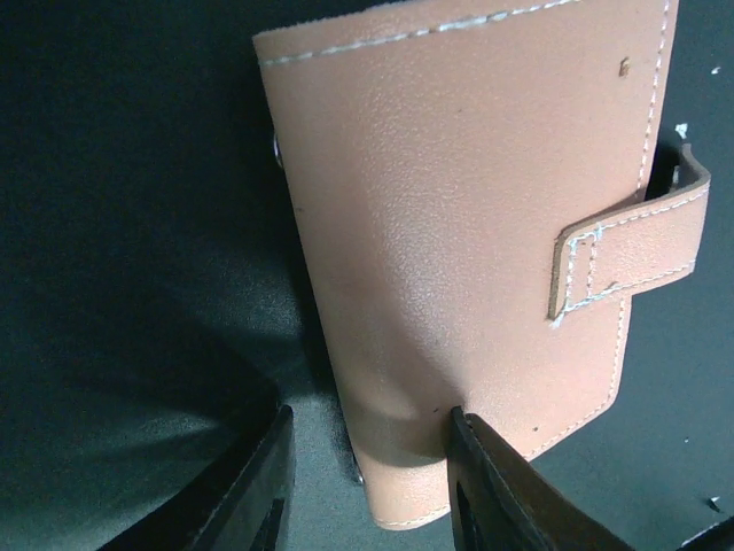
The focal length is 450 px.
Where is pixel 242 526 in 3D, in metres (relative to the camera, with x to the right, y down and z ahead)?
(-0.017, 0.034, 0.061)

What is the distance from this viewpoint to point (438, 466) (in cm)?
10.2

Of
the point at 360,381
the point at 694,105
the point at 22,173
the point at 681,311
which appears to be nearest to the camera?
the point at 22,173

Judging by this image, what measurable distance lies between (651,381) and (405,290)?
149mm

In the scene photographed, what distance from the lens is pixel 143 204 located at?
0.227 ft

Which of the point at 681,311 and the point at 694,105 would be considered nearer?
the point at 694,105

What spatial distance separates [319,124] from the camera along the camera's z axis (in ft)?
0.20

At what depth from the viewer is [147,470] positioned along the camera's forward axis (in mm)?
85

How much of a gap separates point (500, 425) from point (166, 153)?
0.292ft

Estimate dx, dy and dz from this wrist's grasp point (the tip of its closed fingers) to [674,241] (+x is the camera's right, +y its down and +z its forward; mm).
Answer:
(68, -41, 4)

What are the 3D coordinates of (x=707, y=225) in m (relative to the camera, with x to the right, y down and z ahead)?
(0.117, -0.018, 0.153)

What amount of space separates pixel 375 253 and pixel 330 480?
0.217 ft

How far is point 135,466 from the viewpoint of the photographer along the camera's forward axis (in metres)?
0.08

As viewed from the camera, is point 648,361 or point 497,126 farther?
point 648,361

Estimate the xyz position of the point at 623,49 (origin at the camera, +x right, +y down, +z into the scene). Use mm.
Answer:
(43, -39, 76)

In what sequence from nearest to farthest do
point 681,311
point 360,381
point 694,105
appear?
point 360,381, point 694,105, point 681,311

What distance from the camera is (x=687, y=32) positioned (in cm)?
11.5

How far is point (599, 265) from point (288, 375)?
0.224ft

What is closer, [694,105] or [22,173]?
[22,173]

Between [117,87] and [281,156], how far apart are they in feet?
0.08

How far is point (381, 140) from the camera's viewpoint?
63mm

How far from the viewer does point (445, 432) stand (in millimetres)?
96

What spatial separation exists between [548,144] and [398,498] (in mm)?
80

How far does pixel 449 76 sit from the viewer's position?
0.208 ft

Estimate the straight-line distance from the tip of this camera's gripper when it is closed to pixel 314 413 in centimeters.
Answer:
1.3

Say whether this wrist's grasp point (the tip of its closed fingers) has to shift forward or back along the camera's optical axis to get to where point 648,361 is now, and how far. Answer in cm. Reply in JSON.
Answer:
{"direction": "forward", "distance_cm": 7.1}

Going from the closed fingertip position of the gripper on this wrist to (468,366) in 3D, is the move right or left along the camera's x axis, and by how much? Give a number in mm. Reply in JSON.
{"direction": "right", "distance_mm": 19}
